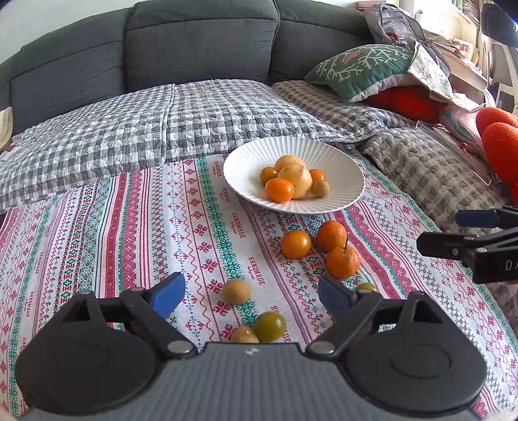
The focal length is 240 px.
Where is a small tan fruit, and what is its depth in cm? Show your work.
Location: (235, 291)
Edges: (221, 295), (250, 288)
Size in pixels = √((250 − 221)² + (295 − 288)²) = 30 px
Physical size ≈ 3.0 cm
Depth = focal length × physical size / size in pixels = 240 × 3.0 / 30 = 24.0 cm
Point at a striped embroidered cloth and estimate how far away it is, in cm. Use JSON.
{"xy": [146, 226], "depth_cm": 30.8}
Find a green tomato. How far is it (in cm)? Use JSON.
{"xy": [270, 325], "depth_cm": 19.8}
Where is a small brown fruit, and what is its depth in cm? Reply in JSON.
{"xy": [320, 187], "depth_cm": 32.5}
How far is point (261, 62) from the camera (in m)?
0.779
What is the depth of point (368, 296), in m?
0.088
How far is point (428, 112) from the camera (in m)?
0.493
